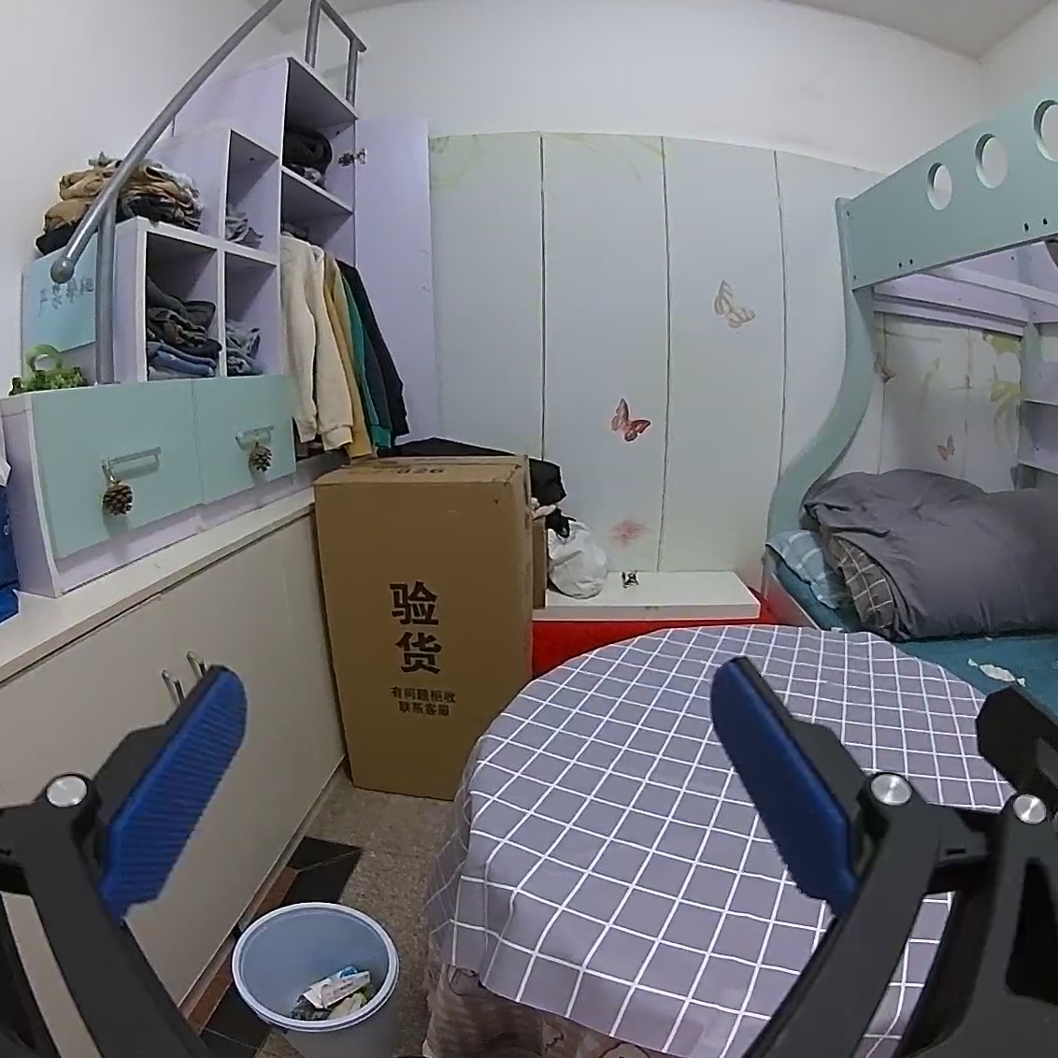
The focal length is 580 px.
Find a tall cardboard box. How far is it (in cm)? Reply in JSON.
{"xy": [426, 545], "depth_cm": 121.0}
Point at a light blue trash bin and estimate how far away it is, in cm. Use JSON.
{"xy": [302, 942], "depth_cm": 71.4}
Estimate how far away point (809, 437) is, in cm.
169.1
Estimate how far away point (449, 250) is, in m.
1.759
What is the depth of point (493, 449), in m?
1.877
